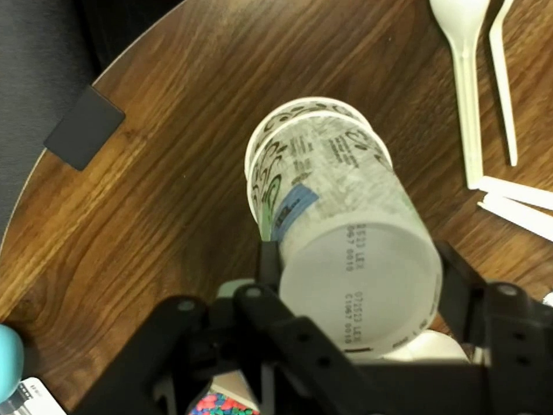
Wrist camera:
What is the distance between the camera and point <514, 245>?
It's 32.5 cm away.
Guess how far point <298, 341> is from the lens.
9.3 cm, roughly.
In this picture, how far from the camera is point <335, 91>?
Depth: 26.9 cm.
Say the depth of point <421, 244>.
The depth is 14.4 cm.
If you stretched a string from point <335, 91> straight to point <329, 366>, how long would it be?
Roughly 21.4 cm.
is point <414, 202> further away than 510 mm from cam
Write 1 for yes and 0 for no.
0
